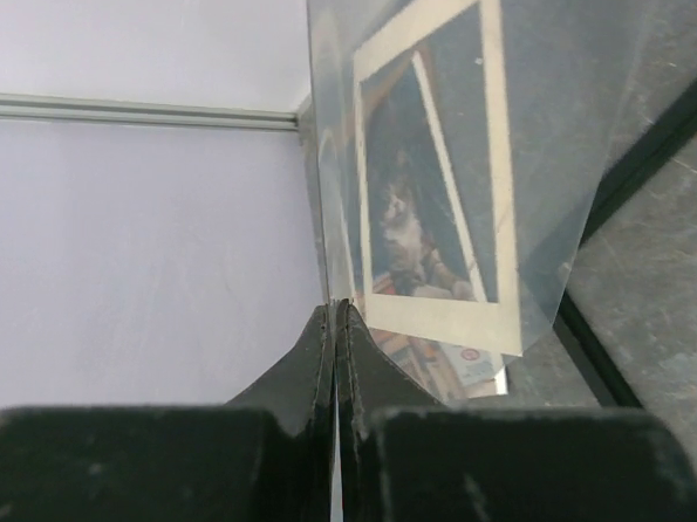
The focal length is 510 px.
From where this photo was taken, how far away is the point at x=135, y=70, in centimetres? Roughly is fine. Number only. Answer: 77
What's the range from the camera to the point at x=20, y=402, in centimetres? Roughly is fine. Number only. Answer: 73
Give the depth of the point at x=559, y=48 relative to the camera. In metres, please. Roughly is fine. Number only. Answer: 0.42
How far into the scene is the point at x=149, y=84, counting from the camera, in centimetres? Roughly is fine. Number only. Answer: 81
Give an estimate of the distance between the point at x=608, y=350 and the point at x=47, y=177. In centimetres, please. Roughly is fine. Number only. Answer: 82
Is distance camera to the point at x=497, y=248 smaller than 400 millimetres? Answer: Nope.
